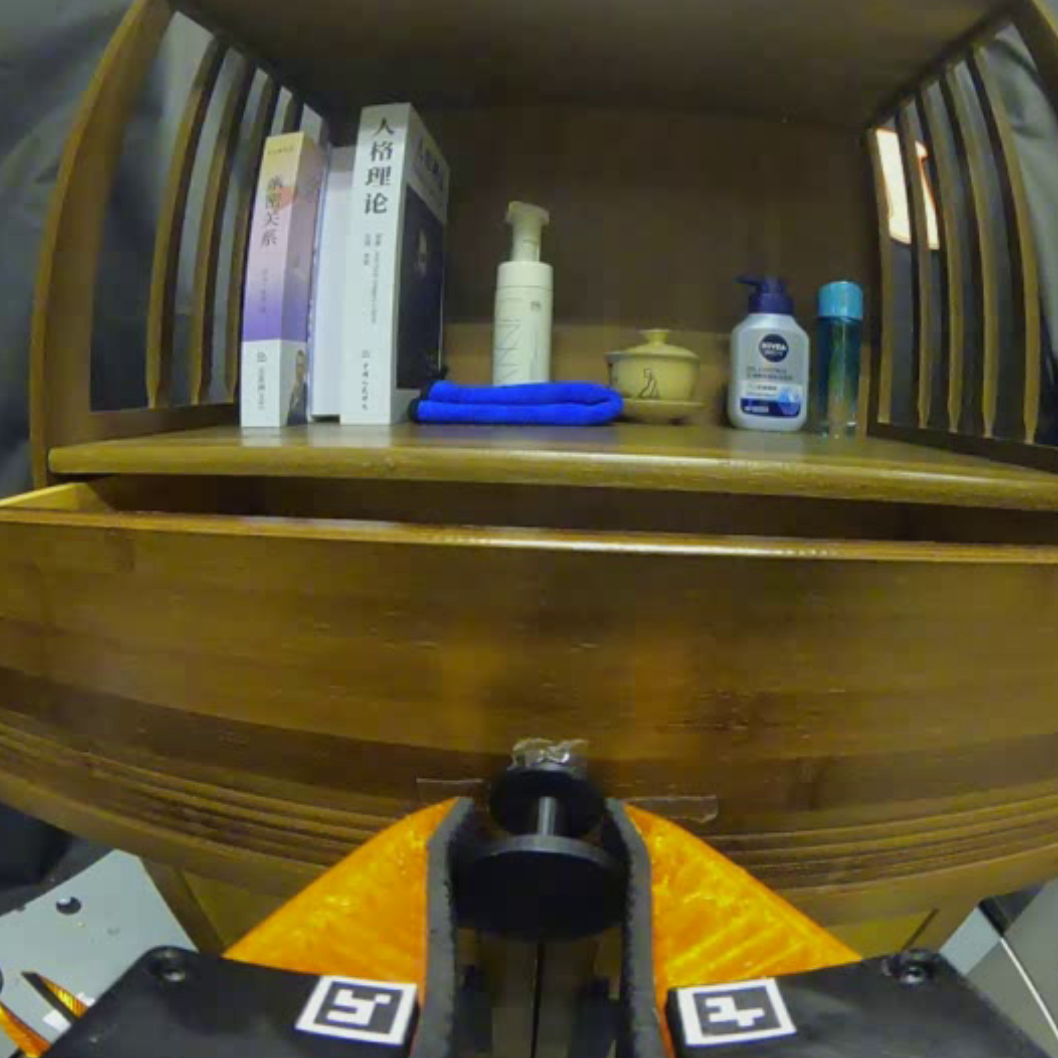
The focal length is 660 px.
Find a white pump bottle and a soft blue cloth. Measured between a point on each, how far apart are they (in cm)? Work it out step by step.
White pump bottle: at (525, 280), depth ≈ 45.0 cm
Soft blue cloth: at (562, 401), depth ≈ 42.4 cm
Offset in the image plane ≈ 11.9 cm
Depth offset = 45.0 - 42.4 = 2.6 cm
Straight-line distance = sqrt(offset in the image plane^2 + depth offset^2) = sqrt(11.9^2 + 2.6^2) = 12.2 cm
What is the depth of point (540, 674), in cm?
14.6
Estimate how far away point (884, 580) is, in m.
0.137
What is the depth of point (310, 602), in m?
0.144
